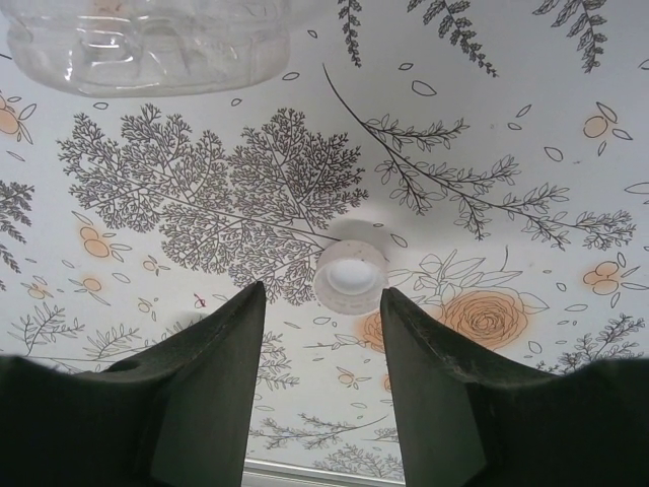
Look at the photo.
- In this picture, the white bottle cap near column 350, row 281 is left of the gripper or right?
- Right, that's it.
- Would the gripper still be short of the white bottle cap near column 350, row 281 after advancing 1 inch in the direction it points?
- No
